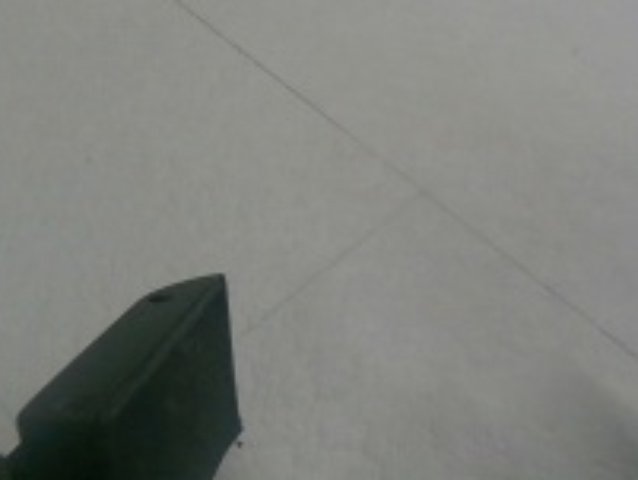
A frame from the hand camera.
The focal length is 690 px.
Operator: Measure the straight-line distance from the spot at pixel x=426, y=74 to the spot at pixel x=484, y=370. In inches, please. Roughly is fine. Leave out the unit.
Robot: 3
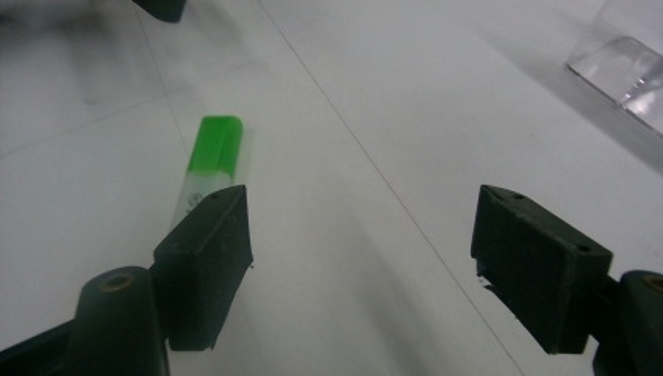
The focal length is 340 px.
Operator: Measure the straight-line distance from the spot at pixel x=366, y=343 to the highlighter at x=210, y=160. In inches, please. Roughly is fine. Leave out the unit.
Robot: 5
